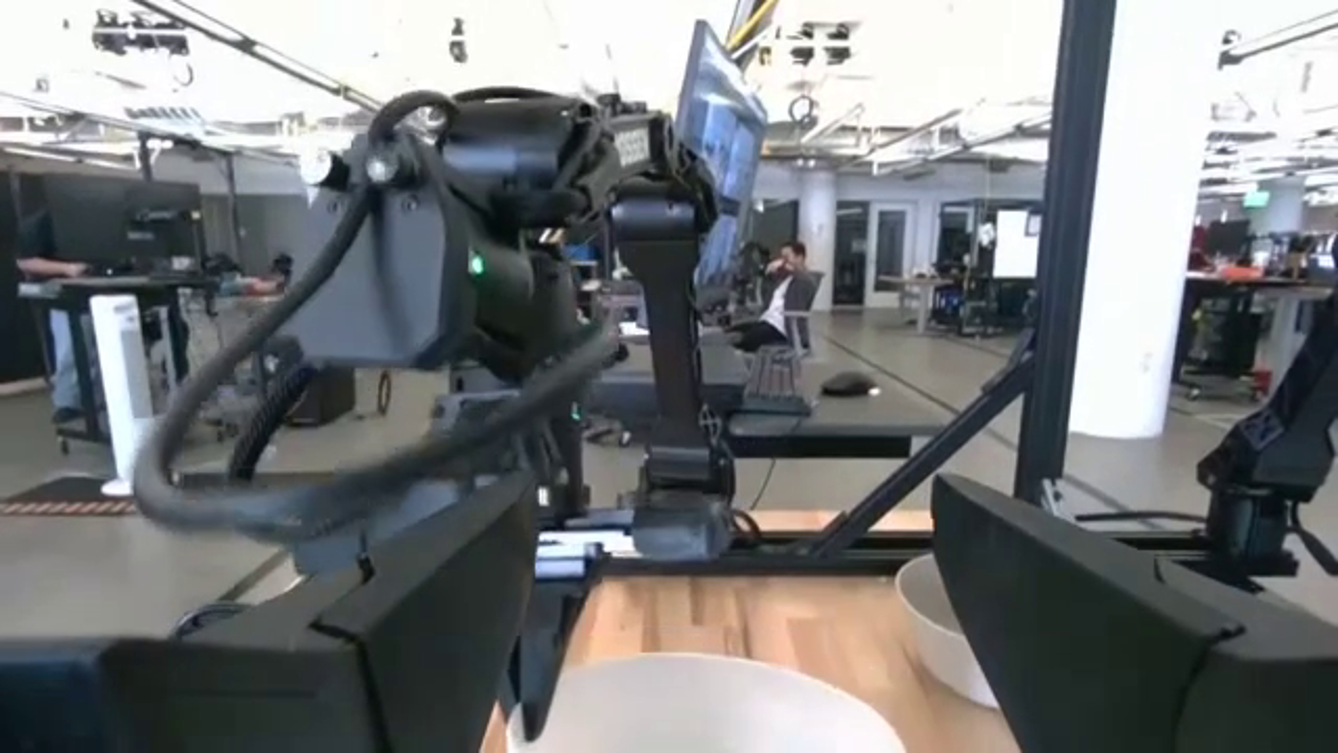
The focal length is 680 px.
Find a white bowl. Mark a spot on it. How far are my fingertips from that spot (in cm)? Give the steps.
Where the fingertips would meet: at (737, 501), depth ≈ 11.0 cm
White bowl: at (941, 641), depth ≈ 50.5 cm
Ahead = object depth - fingertip depth = 50.5 - 11.0 = 39.5 cm
Right of the fingertips ≈ 19.0 cm
Down from the fingertips ≈ 17.5 cm
Total distance = sqrt(ahead^2 + right^2 + down^2) = sqrt(39.5^2 + 19.0^2 + 17.5^2) = 47.2 cm
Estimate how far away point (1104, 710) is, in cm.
6.9
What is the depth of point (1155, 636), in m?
0.063
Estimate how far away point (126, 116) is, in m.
4.375
